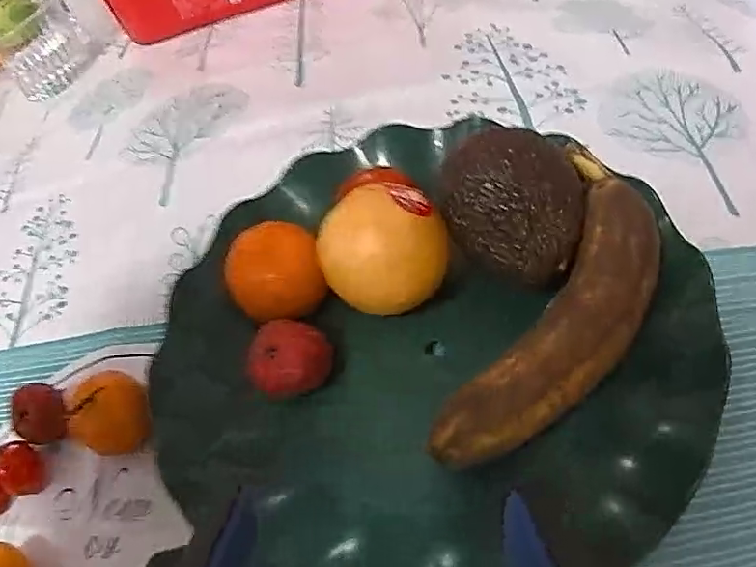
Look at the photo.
1. How wide do my fingers need to spread to hold the yellow apple?
I'd estimate 5.6 cm.
2. Tell me how far it is between the brown overripe banana at pixel x=561, y=327 and the yellow apple at pixel x=382, y=250.
About 7.4 cm, straight-line.
3. Range to the brown overripe banana?
Approximately 20.7 cm.
